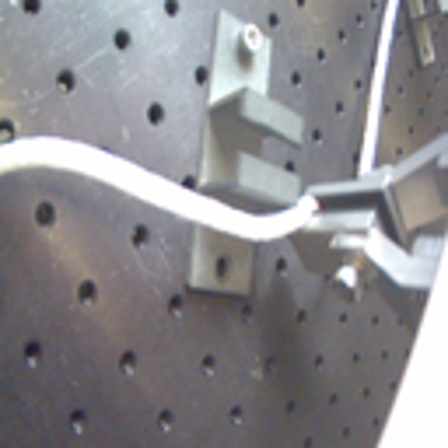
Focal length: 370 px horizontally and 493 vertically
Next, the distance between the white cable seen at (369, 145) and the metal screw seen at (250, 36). roughly 8.6 cm
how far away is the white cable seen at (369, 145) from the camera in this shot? That's 19.2 cm.
